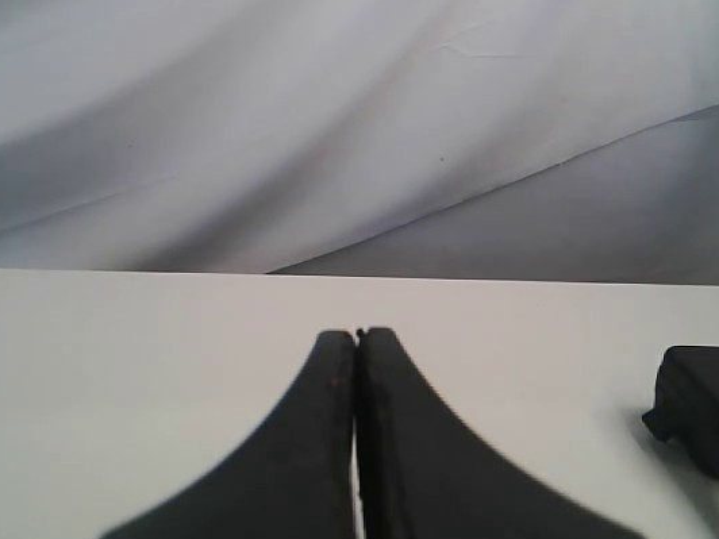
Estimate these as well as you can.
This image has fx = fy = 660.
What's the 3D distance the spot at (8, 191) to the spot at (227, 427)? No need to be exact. 57 cm
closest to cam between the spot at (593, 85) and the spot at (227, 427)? the spot at (227, 427)
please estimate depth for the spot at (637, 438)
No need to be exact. 49 cm
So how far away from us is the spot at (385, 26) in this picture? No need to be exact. 82 cm
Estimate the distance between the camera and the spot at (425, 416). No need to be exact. 9 cm
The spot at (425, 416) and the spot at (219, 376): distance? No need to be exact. 47 cm
